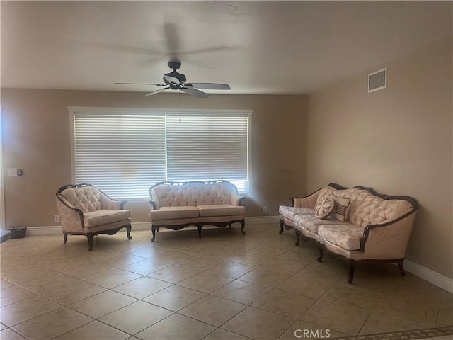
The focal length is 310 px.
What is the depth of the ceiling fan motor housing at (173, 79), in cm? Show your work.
Edge pixels: (162, 79), (186, 79)
Real size ~ 31.2 cm
Size in the image = 186 - 162 = 24 px
Depth = focal length * real size / size in the image = 310 * 31.2 / 24 = 403.0 cm
